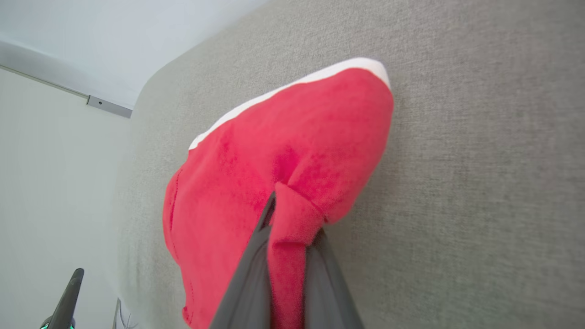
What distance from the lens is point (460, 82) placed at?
0.419ft

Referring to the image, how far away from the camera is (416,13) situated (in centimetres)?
15.0

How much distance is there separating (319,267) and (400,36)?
161mm

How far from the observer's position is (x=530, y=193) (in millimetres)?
100

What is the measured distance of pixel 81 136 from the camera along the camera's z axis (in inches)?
31.27

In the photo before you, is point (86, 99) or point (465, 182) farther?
point (86, 99)

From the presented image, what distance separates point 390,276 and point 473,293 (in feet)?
0.13

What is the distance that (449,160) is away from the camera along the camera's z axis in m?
0.12

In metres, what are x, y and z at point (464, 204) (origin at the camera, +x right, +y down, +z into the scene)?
(0.089, 0.021, 0.114)

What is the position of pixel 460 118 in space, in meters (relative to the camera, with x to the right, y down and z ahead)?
(0.094, -0.026, 0.124)

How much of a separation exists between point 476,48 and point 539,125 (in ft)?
0.18

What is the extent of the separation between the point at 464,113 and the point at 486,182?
40 millimetres

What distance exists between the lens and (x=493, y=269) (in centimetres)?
10.3

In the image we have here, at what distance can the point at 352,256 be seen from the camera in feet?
0.47

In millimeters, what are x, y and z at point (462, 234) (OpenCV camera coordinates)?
(86, 36, 112)

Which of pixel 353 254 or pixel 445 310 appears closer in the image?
pixel 445 310

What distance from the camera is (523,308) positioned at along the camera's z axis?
9.4cm

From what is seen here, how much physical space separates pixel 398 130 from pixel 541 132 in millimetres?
66

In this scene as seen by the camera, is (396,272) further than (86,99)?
No

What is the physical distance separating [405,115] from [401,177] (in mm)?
40

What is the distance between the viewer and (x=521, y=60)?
0.371 ft
